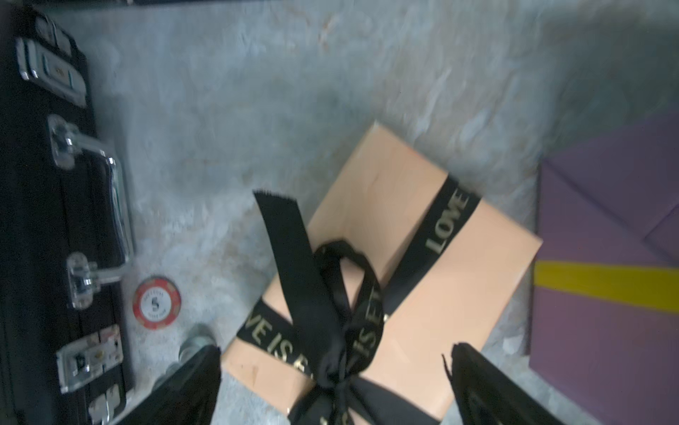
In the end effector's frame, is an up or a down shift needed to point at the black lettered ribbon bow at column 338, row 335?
down
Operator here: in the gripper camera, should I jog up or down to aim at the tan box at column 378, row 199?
up
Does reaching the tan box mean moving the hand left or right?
right
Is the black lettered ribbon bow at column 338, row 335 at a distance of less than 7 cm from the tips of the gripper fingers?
yes
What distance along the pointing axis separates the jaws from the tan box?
about 7.7 cm
